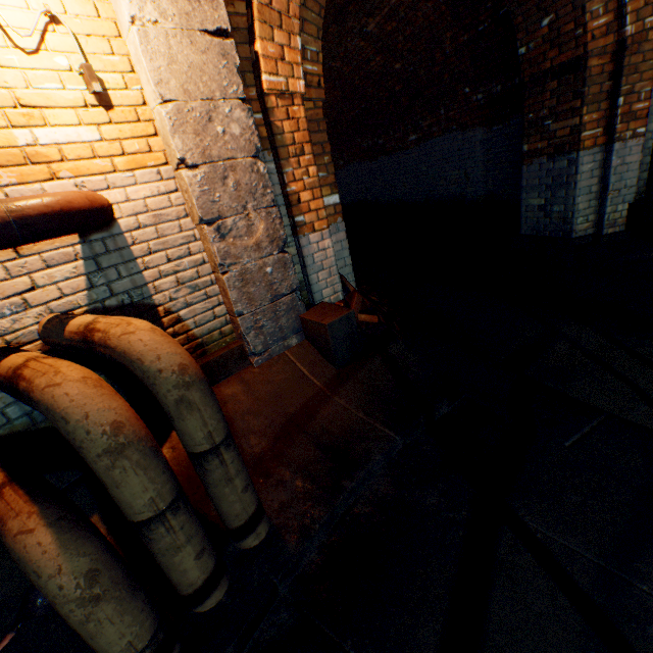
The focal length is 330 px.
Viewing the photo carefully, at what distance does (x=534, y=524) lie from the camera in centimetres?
168

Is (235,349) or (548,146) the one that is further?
(548,146)

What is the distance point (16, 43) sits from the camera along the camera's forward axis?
175 cm

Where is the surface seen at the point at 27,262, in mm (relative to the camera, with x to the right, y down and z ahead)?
(-1724, -367, 1880)

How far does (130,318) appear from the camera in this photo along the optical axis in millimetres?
1521

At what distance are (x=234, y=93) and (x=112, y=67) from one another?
0.75 meters

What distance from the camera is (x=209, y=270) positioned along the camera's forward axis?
2.67 m

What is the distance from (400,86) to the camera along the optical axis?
7531 millimetres

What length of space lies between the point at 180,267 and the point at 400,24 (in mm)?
6826

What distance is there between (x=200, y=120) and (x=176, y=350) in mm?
1753

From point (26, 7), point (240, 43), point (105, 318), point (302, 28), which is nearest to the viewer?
point (105, 318)

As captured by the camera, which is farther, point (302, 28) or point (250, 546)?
point (302, 28)

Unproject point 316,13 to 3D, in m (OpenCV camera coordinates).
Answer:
(-0.08, -2.67, 2.78)

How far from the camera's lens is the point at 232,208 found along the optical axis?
251cm

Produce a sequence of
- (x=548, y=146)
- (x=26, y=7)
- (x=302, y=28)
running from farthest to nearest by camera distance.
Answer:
1. (x=548, y=146)
2. (x=302, y=28)
3. (x=26, y=7)

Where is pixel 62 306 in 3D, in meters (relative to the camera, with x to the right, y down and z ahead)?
(-1.63, -0.12, 2.02)

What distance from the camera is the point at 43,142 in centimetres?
187

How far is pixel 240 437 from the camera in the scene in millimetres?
2410

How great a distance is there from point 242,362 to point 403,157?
8058 mm

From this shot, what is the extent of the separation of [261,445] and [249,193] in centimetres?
193

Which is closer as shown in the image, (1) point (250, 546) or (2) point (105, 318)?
(2) point (105, 318)

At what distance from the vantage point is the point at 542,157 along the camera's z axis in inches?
179

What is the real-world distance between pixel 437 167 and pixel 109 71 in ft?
23.5
